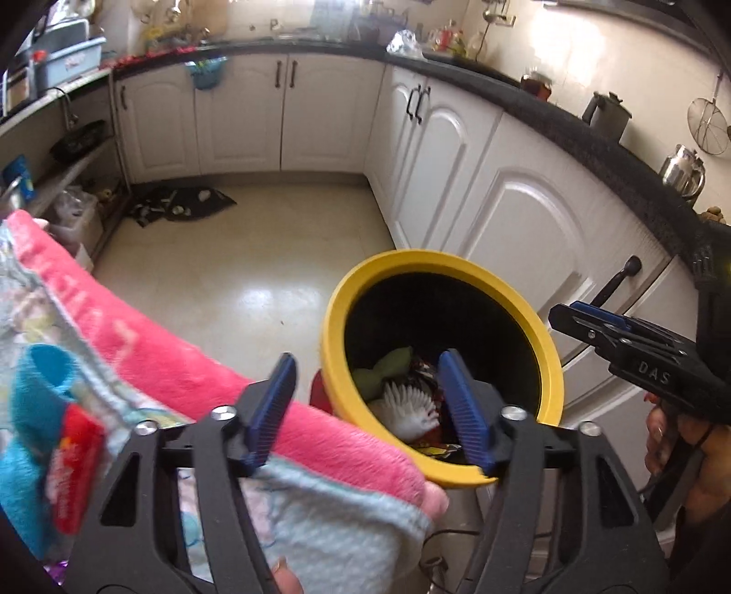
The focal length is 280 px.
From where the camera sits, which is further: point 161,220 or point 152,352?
point 161,220

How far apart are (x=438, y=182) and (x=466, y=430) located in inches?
27.45

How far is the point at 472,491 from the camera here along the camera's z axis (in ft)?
1.782

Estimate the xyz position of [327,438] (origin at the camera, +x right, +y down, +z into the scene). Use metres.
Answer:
(-0.022, 0.086, 0.147)

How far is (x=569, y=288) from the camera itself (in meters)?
0.321

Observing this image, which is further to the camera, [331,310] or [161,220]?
[161,220]

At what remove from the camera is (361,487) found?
0.129 meters

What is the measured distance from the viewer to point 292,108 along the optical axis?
3.322 ft

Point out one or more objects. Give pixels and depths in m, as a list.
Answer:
- floor (270, 292): 0.903 m

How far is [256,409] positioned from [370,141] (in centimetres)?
136.9

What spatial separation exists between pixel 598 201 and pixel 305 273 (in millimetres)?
897

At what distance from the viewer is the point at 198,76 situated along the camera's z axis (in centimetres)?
70.5

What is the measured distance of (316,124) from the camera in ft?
3.629

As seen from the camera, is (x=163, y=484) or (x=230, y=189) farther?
(x=230, y=189)

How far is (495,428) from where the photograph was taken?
0.069m

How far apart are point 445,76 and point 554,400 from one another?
707mm

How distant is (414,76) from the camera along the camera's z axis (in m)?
0.726

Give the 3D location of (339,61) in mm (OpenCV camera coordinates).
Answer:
(-106, -955, 884)
